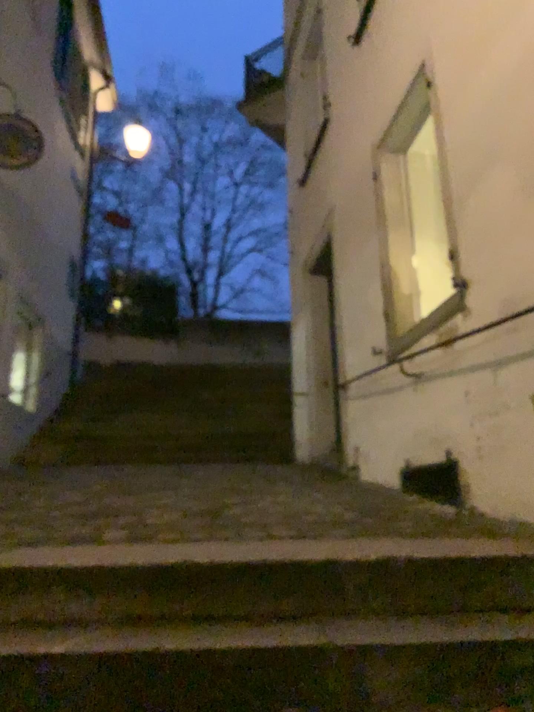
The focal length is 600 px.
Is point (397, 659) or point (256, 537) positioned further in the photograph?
point (256, 537)

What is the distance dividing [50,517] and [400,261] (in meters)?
2.90

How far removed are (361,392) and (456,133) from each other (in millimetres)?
2094

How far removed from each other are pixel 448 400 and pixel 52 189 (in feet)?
8.19

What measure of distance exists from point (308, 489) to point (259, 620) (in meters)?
2.07

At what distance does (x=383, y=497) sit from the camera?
10.9ft

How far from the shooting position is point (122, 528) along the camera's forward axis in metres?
2.30

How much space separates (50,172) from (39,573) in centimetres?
248

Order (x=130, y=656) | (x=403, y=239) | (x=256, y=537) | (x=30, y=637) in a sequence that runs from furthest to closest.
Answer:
(x=403, y=239)
(x=256, y=537)
(x=30, y=637)
(x=130, y=656)

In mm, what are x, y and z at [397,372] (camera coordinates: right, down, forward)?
(840, 155, 3838)

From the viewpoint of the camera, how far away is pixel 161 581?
5.63ft

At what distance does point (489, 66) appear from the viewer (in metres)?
2.78

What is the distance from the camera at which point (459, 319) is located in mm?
3045

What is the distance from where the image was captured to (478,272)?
9.36 feet

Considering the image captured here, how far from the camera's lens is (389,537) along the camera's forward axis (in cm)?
211

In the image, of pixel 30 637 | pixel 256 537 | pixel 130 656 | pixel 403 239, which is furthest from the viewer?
pixel 403 239

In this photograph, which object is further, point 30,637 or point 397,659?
point 30,637

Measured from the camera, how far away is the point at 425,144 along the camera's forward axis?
4.18m

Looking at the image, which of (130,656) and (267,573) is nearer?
(130,656)

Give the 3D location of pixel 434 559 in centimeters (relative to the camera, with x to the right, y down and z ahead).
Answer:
(51, 64, 182)

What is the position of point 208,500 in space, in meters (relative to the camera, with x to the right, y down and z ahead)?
(-0.30, 0.81, 3.19)

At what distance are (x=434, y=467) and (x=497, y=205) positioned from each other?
1.38m

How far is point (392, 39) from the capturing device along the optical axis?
4137mm
